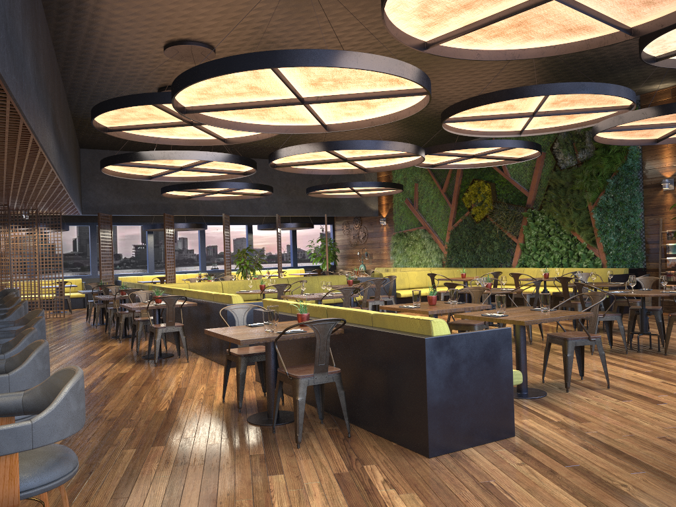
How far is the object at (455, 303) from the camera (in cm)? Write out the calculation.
Endpoints: (445, 303), (465, 303)
Real size ~ 23.7 cm
Size in the image = 465 - 445 = 20 px
Focal length ~ 590 px
Depth = focal length * real size / size in the image = 590 * 23.7 / 20 = 699.1 cm
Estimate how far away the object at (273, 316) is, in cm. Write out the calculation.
Endpoints: (274, 305), (274, 327)
Real size ~ 19.1 cm
Size in the image = 327 - 305 = 22 px
Depth = focal length * real size / size in the image = 590 * 19.1 / 22 = 512.2 cm
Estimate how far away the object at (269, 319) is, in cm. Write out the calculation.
Endpoints: (268, 306), (269, 332)
Real size ~ 21.0 cm
Size in the image = sqrt((269 - 268)**2 + (332 - 306)**2) = 26 px
Depth = focal length * real size / size in the image = 590 * 21.0 / 26 = 476.5 cm
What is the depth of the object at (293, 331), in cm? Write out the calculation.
Endpoints: (283, 332), (306, 331)
Real size ~ 18.7 cm
Size in the image = sqrt((306 - 283)**2 + (332 - 331)**2) = 23 px
Depth = focal length * real size / size in the image = 590 * 18.7 / 23 = 479.7 cm
